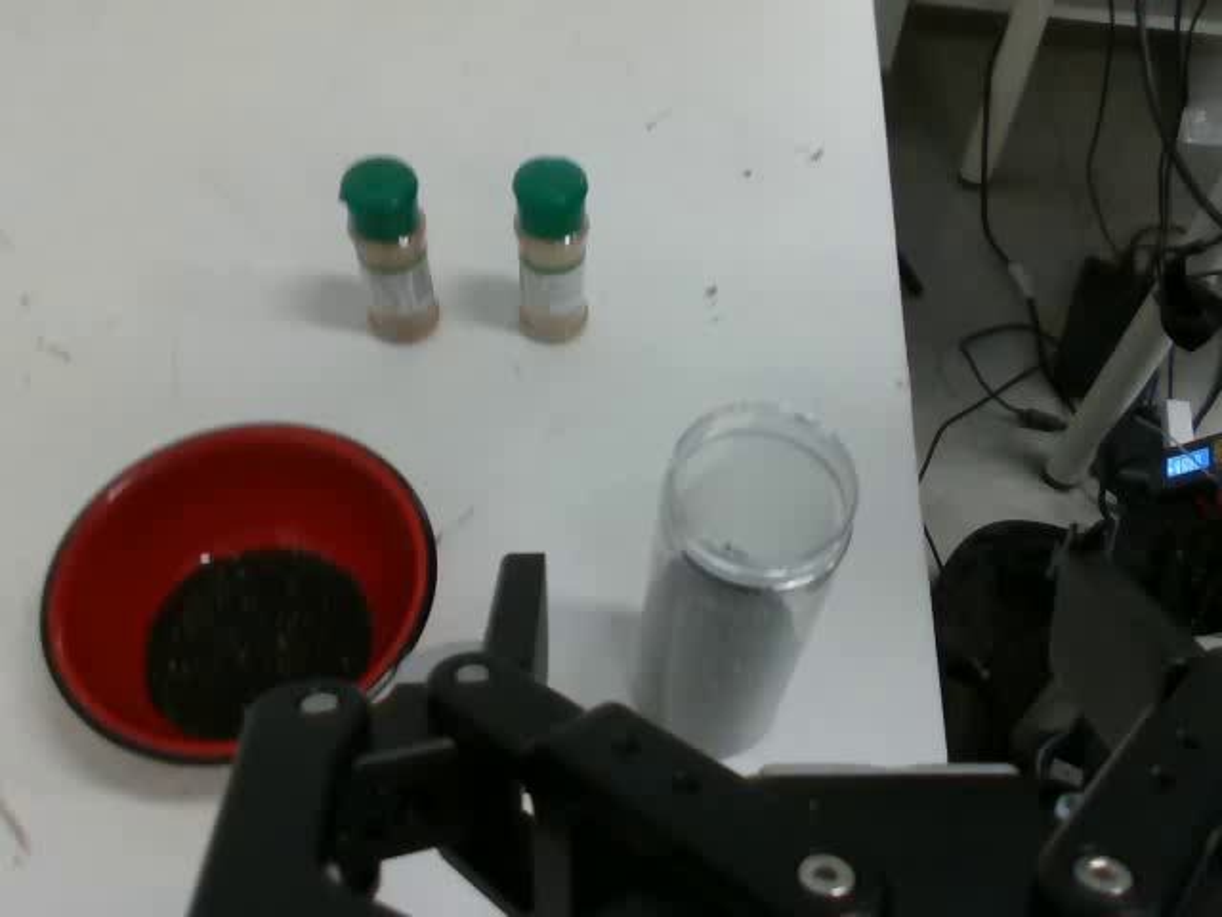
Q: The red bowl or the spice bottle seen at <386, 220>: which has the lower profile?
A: The red bowl
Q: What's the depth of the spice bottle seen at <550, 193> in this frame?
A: About 53.9 cm
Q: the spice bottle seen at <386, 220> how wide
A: About 3.3 cm
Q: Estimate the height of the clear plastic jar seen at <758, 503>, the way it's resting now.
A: About 17.8 cm
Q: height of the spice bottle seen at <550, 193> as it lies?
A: About 10.2 cm
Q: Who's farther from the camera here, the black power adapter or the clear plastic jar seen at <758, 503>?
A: The black power adapter
